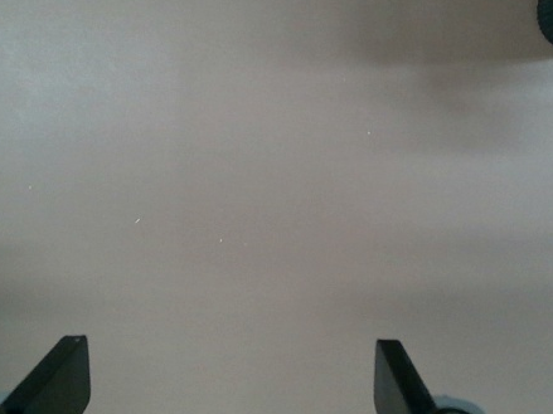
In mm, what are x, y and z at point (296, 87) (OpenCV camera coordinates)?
(23, -136, 545)

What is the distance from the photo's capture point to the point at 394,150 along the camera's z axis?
1.829 ft

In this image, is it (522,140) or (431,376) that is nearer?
(522,140)

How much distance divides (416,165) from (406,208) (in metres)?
0.051

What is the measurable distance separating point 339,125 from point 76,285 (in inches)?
14.21

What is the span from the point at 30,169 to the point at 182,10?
252 mm

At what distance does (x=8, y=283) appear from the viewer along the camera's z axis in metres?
0.577

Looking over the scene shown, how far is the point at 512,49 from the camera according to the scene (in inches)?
21.31

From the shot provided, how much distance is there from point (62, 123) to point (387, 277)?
416mm

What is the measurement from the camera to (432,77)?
1.788 ft

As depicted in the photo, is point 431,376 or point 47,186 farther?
point 431,376

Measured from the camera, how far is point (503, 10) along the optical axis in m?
0.534

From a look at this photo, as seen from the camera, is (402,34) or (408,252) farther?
(408,252)

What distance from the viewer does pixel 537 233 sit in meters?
0.575

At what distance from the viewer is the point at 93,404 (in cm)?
60.2

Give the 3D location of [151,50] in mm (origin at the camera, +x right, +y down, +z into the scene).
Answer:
(-141, -176, 536)

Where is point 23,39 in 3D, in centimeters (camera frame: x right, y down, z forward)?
(-28.7, -19.0, 53.2)

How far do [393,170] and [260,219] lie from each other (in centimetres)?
16.4

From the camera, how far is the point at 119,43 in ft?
1.754

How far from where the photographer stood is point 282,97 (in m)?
0.547

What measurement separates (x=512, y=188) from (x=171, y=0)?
44.4 centimetres
